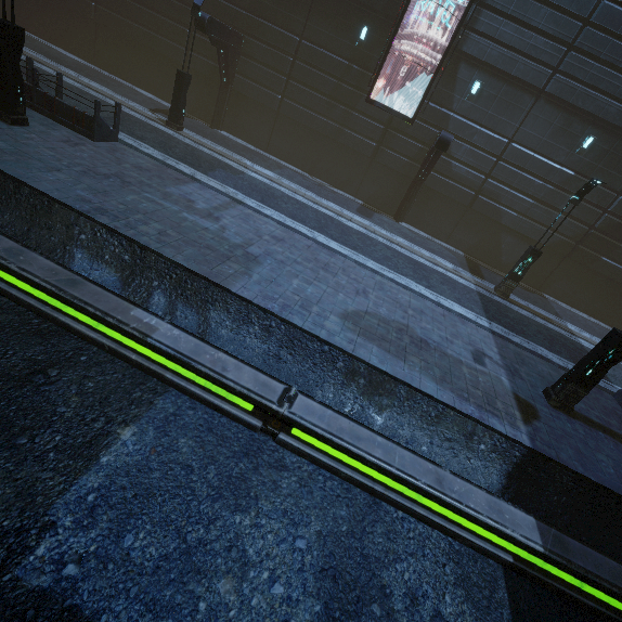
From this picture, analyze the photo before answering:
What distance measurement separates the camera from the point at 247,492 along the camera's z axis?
18.2 feet

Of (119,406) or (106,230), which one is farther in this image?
(106,230)

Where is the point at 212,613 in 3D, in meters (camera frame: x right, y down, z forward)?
(-1.15, 3.58, 4.27)

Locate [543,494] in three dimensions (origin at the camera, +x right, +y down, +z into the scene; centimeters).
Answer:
(494, 389, 728)

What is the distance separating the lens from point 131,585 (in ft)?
13.8

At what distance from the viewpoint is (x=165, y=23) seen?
62.5 feet

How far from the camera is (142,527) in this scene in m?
4.69

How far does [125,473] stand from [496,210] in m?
20.0

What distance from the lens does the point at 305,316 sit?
317 inches

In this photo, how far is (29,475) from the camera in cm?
470

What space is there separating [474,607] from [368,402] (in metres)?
3.59

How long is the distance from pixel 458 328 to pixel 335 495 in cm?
698

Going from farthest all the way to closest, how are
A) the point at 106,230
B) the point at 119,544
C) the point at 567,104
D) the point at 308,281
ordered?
the point at 567,104
the point at 308,281
the point at 106,230
the point at 119,544

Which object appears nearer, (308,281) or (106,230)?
(106,230)

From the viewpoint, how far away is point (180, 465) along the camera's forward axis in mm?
5489

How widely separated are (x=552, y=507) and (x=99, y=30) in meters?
30.1

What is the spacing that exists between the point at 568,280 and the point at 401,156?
11.7 metres

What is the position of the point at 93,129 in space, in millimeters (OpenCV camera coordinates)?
(-7055, -5927, 11425)

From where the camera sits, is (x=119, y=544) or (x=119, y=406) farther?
(x=119, y=406)

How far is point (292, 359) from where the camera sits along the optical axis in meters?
7.65

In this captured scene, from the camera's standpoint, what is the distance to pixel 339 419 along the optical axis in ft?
21.1

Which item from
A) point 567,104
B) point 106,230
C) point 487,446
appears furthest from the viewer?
point 567,104

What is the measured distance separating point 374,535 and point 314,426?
6.41 ft
